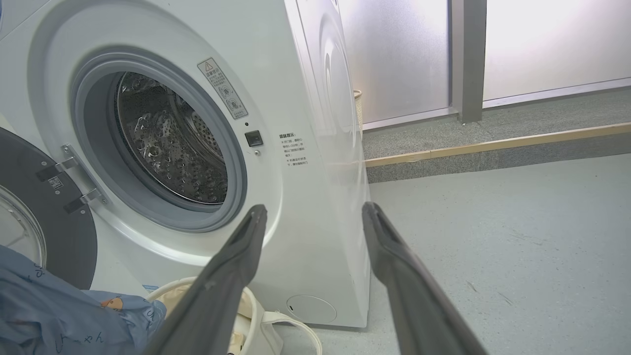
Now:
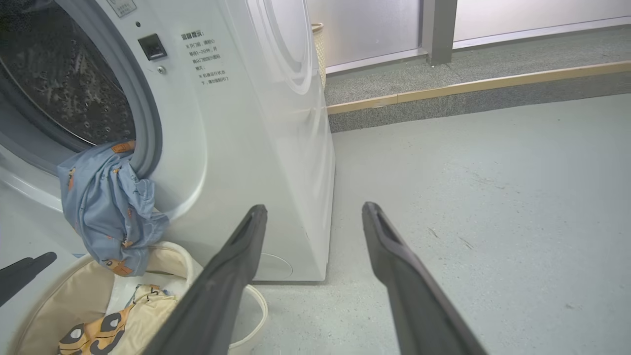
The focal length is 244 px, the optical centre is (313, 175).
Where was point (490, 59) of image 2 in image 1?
[520, 117]
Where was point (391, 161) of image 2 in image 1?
[427, 214]
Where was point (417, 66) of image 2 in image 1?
[449, 123]
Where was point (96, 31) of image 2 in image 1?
[217, 127]
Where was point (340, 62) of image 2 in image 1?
[375, 120]
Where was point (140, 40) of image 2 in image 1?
[245, 134]
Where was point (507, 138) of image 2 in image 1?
[543, 194]
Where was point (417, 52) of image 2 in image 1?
[448, 111]
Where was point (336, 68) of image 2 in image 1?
[372, 125]
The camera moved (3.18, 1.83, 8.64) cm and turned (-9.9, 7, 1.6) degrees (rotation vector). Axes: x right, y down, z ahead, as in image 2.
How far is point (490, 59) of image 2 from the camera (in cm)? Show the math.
In image 1: (520, 117)
Lens distortion: too large to triangulate
Depth ≈ 92.9 cm
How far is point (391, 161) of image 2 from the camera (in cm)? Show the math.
In image 1: (427, 214)
Lens distortion: small
Without the rotation = (427, 214) rotated by (9.9, -7, -1.6) degrees = (392, 168)
Parallax in y = 168 − 161 = 7 px, too small to triangulate
Depth ≈ 77.5 cm
